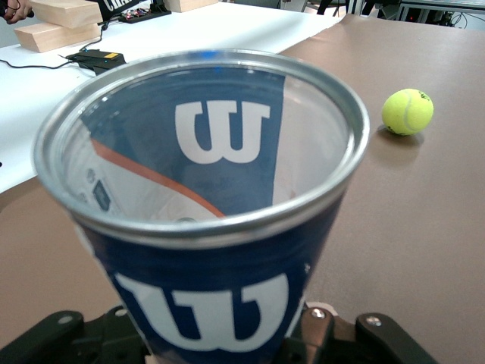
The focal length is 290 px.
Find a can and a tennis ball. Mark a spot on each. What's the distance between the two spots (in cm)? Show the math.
Can: at (199, 167), depth: about 13.6 cm
Tennis ball: at (408, 109), depth: about 41.1 cm
Gap in the image plane: about 26.9 cm
Depth gap = 41.1 - 13.6 = 27.5 cm
Distance = sqrt(gap in the image plane^2 + depth gap^2) = sqrt(26.9^2 + 27.5^2) = 38.5 cm
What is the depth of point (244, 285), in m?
0.07
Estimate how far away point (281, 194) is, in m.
0.13
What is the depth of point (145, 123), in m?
0.12
